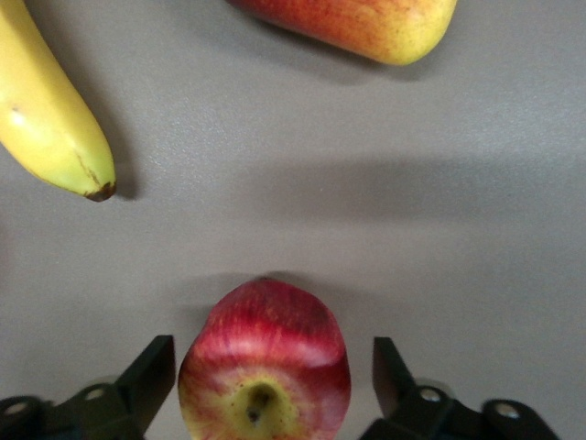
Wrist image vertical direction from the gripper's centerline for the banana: up
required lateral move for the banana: left
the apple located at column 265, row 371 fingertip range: 4.3 cm
